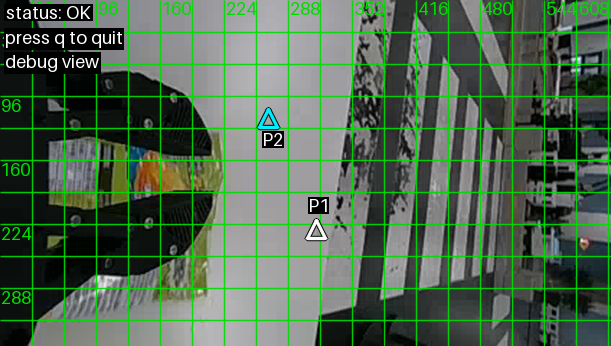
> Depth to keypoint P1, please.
0.484 meters
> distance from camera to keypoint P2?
0.405 meters
